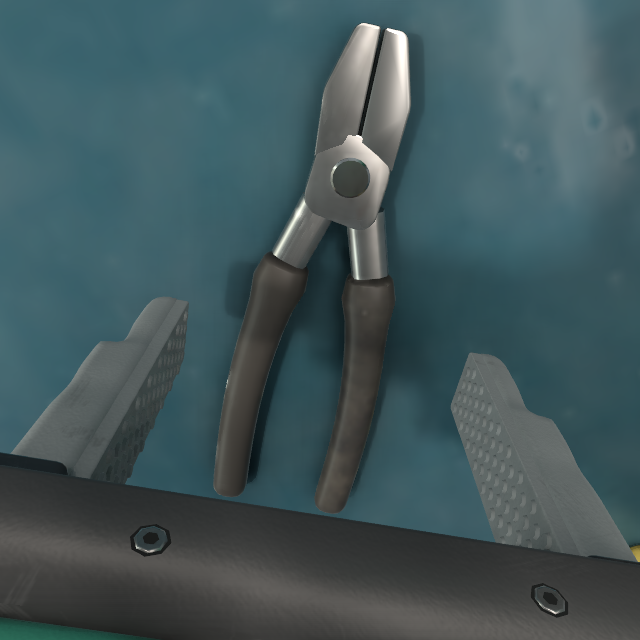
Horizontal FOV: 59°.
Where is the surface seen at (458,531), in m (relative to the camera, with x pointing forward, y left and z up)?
(0.241, -0.059, -0.091)

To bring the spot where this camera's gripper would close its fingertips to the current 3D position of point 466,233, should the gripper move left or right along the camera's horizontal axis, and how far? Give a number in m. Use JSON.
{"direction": "right", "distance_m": 0.047}

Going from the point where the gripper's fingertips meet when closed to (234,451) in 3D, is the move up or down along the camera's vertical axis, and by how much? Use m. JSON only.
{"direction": "down", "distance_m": 0.038}

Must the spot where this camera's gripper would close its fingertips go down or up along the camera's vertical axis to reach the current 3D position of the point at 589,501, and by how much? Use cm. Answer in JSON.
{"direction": "down", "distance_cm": 2.5}

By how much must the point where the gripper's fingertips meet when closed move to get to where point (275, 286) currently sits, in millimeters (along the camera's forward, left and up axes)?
(12, 16, 21)

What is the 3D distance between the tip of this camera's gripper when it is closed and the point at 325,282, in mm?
36

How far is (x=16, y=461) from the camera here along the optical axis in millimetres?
87

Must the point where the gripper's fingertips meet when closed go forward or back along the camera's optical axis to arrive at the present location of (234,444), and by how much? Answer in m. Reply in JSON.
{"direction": "forward", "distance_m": 0.042}

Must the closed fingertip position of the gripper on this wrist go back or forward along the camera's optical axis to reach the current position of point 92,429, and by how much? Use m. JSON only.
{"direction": "back", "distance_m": 0.063}

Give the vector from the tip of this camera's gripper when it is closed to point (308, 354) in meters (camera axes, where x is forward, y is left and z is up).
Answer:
(0.040, 0.006, -0.002)

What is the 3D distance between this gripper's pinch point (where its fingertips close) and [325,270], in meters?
0.038

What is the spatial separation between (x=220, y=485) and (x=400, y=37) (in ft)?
0.542

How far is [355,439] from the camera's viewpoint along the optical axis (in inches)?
8.04

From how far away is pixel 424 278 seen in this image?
19.1 cm

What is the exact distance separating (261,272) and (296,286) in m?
0.012

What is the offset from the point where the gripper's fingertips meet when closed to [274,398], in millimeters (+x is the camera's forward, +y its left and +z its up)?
(49, 19, -19)

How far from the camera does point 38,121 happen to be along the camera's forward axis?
17.1 centimetres

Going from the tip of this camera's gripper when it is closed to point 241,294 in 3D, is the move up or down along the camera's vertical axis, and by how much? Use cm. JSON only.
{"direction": "up", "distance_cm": 1.9}

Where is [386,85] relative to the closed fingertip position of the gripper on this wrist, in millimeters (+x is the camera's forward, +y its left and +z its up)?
(-12, -17, 74)
